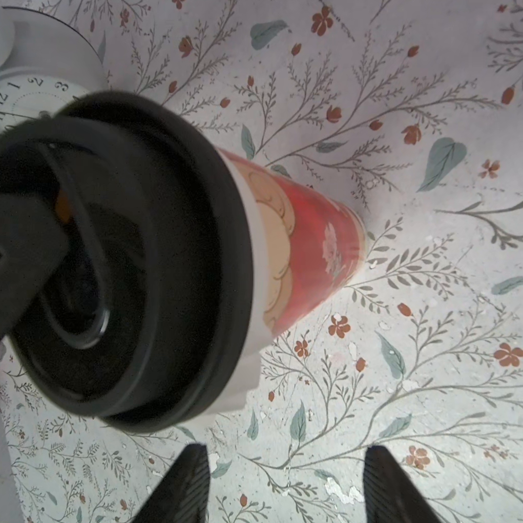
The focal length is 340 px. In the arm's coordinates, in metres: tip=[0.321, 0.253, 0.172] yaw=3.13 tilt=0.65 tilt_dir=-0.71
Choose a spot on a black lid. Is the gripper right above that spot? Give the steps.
Black lid: at (82, 342)
Where the gripper would land: (404, 338)
Offset right in the picture ≈ -0.039 m
Offset up in the picture ≈ 0.035 m
Picture right, in the arm's axes = (cos(yaw), sin(yaw)) = (cos(3.13), sin(3.13)) = (-1.000, 0.012)
Picture up, in the arm's axes = (-sin(yaw), cos(yaw)) = (-0.012, -1.000)
Move = offset right * picture right + offset up * picture up = -0.039 * (-1.000, 0.012) + 0.035 * (-0.012, -1.000) = (0.039, -0.035) m
Target = tip + move = (0.321, 0.253) + (0.039, -0.035) = (0.360, 0.218) m
Distance to move = sqrt(0.039^2 + (-0.035)^2) = 0.052 m
Lined up (within 0.02 m)? 0.052 >= 0.02, so no
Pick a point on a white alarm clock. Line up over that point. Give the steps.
White alarm clock: at (20, 64)
Where the gripper would land: (404, 338)
Offset right in the picture ≈ -0.249 m
Offset up in the picture ≈ 0.179 m
Picture right, in the arm's axes = (cos(yaw), sin(yaw)) = (cos(3.13), sin(3.13)) = (-1.000, 0.012)
Picture up, in the arm's axes = (-sin(yaw), cos(yaw)) = (-0.012, -1.000)
Move = offset right * picture right + offset up * picture up = -0.249 * (-1.000, 0.012) + 0.179 * (-0.012, -1.000) = (0.247, -0.182) m
Target = tip + move = (0.321, 0.253) + (0.247, -0.182) = (0.568, 0.071) m
Distance to move = sqrt(0.247^2 + (-0.182)^2) = 0.307 m
Lined up to begin with (within 0.02 m)? 0.307 >= 0.02, so no
